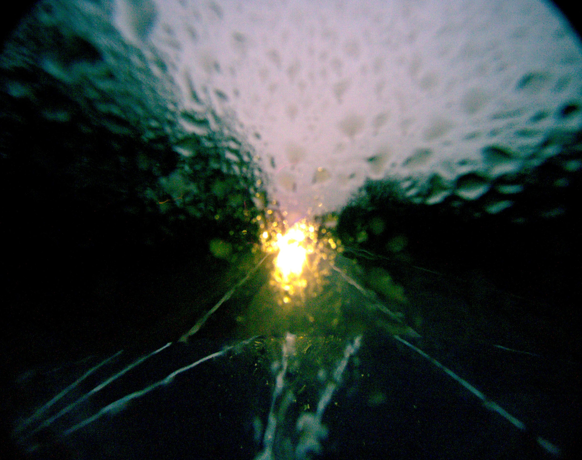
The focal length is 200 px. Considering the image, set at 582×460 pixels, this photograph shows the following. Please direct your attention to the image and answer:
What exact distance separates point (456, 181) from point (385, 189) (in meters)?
8.54

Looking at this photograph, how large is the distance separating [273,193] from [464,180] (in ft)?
105

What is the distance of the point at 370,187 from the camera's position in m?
33.2

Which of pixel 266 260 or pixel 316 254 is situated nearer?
pixel 266 260

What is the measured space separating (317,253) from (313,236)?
44936 mm

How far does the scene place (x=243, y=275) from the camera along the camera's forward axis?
8290 millimetres

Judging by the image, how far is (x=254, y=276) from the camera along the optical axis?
768 cm

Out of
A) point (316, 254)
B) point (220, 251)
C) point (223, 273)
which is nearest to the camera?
point (223, 273)

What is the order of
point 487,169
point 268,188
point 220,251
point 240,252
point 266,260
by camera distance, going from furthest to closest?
point 268,188
point 487,169
point 220,251
point 240,252
point 266,260

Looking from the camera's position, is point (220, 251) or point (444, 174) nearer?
point (220, 251)

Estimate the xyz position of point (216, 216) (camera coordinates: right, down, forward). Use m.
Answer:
(-8.68, -1.81, 23.45)

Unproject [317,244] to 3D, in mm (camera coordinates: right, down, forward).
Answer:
(2927, 1432, 23234)

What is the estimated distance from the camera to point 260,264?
10692 millimetres

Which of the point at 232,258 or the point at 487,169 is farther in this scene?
the point at 487,169

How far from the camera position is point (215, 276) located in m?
8.44

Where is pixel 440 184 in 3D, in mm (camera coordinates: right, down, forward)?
(16318, -5304, 22482)

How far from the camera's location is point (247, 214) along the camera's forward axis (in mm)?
42560

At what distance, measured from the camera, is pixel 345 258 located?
1187 cm

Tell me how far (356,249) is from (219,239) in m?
15.2

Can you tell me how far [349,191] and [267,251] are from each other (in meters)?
23.6

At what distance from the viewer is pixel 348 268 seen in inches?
349

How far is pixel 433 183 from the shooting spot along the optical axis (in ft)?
83.4

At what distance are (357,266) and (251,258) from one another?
286 inches
